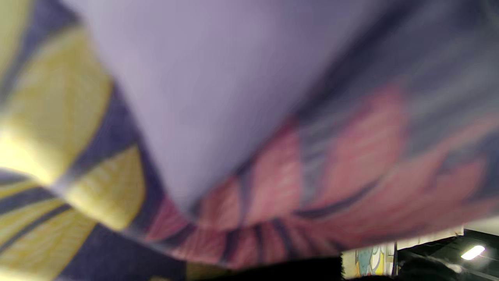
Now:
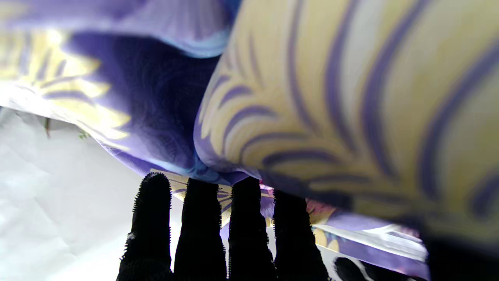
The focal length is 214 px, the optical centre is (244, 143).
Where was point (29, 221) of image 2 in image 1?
out of view
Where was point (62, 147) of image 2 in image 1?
out of view
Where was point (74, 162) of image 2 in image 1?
out of view
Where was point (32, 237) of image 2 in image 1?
out of view
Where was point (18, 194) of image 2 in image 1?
out of view
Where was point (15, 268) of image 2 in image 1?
out of view
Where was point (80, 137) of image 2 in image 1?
out of view
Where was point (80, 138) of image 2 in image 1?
out of view
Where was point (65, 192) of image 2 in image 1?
out of view
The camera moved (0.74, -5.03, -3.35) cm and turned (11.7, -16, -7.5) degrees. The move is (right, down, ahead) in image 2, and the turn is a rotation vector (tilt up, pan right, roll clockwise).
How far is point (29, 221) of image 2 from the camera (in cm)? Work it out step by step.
In image 1: out of view, so can't triangulate
Estimated depth ≈ 52.2 cm
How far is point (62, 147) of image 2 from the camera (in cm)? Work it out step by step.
In image 1: out of view, so can't triangulate
Estimated depth ≈ 58.5 cm
